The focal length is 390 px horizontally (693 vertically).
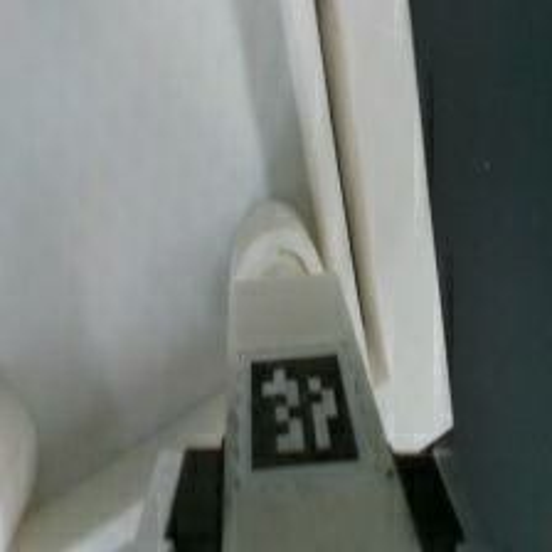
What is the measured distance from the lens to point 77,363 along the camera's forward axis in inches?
5.94

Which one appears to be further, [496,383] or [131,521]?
[496,383]

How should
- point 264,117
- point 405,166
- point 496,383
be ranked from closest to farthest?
point 405,166 → point 264,117 → point 496,383

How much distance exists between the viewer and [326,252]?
133 mm

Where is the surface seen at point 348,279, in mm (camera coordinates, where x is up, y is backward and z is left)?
(-2, -129, -23)

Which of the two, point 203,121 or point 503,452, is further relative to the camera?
point 503,452

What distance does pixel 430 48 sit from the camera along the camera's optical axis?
148 millimetres

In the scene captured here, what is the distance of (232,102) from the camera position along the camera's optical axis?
142 millimetres

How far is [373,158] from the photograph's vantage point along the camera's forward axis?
122 mm

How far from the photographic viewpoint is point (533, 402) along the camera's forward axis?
0.179 meters

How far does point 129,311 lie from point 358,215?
8.9 cm

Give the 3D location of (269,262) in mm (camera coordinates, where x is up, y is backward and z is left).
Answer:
(2, -126, 3)

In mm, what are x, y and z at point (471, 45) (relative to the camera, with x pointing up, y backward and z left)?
(49, -150, -73)

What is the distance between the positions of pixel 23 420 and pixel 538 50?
0.214 m

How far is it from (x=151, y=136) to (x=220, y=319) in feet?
0.152

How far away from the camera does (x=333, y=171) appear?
0.122 meters

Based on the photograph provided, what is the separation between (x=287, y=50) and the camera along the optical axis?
0.463ft

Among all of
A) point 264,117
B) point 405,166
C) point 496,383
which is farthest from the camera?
point 496,383

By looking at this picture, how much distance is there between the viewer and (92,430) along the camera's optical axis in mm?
156

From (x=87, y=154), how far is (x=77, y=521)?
7.5cm

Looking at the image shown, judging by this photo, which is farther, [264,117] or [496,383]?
[496,383]

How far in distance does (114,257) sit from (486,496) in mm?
175

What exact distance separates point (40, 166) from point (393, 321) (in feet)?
0.416
